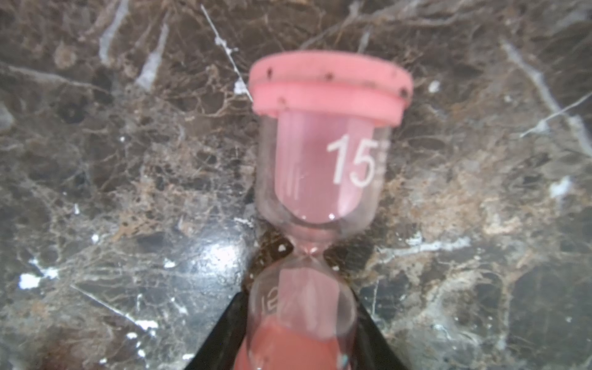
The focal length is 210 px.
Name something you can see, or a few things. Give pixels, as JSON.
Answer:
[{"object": "hourglass", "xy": [323, 166]}]

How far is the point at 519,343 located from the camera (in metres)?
0.102

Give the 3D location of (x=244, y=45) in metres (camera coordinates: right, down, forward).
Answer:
(-0.019, -0.047, 0.076)

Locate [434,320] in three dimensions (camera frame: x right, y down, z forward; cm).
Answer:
(6.7, 6.1, 9.9)

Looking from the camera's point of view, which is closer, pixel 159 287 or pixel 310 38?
pixel 310 38

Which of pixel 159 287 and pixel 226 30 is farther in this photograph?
pixel 159 287

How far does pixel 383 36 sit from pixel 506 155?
0.067 metres

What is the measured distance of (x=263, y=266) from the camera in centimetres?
9.4

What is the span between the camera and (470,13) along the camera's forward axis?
7.4cm

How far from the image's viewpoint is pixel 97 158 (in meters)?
0.085

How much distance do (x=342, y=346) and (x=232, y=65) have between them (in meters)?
0.101

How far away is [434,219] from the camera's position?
0.089 meters

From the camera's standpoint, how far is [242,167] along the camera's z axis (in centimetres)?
8.5

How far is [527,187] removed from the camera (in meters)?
0.086

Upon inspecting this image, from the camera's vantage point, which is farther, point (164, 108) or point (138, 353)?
point (138, 353)

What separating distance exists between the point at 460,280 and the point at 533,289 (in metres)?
0.035

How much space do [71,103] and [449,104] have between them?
0.147 metres

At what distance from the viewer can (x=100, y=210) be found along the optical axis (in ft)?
0.293
